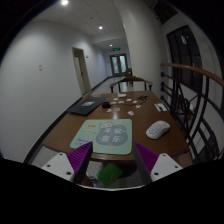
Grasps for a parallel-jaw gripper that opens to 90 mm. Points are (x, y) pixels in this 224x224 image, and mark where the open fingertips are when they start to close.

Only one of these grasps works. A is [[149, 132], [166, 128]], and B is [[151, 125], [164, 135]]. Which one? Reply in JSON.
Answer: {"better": "B", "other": "too_narrow"}

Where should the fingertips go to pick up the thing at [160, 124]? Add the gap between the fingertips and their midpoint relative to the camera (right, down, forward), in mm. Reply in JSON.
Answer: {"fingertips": [[145, 129], [162, 137]], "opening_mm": 84, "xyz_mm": [168, 90, 319]}

